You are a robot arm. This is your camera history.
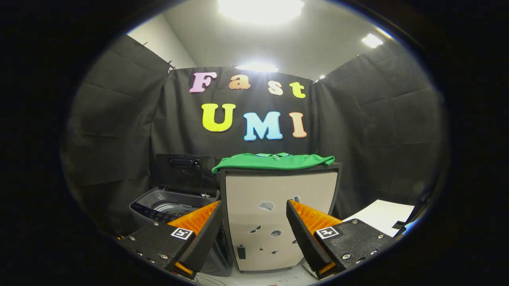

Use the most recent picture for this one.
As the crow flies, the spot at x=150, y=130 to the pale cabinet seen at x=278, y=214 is 120.3 cm.
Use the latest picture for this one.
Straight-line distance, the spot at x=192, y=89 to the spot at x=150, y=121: 55.7 cm.
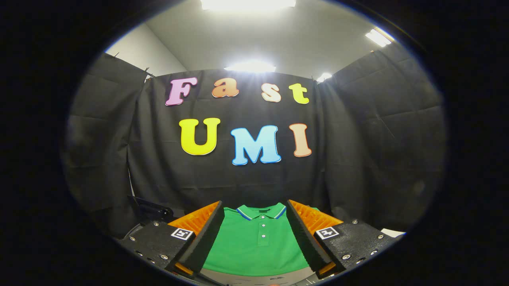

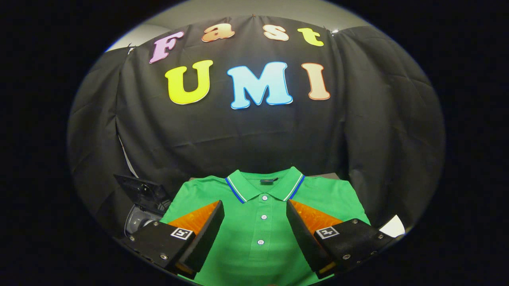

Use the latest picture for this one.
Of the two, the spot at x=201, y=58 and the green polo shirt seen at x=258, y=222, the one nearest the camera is the green polo shirt seen at x=258, y=222.
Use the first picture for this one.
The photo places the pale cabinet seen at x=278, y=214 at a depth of 35.1 cm.
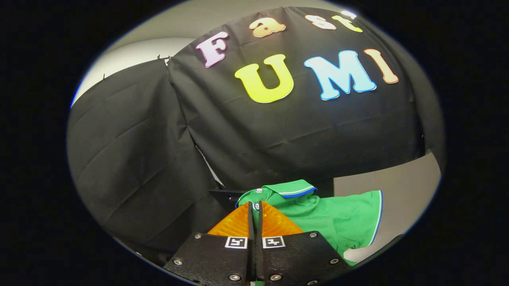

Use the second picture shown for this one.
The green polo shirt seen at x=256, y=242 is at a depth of 22.5 cm.
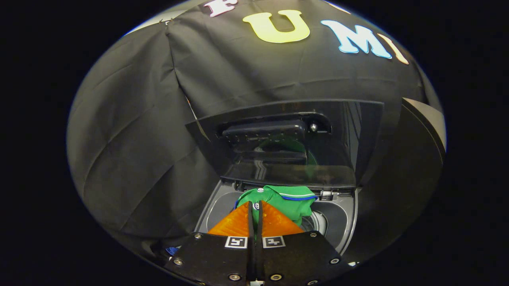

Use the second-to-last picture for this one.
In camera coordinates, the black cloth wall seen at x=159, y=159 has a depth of 64.7 cm.
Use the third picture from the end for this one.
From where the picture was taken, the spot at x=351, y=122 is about 65.8 cm away.
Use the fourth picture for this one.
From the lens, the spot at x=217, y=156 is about 87.8 cm away.
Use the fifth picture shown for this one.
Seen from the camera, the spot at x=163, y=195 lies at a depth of 54.8 cm.
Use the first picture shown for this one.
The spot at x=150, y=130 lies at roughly 85.1 cm from the camera.
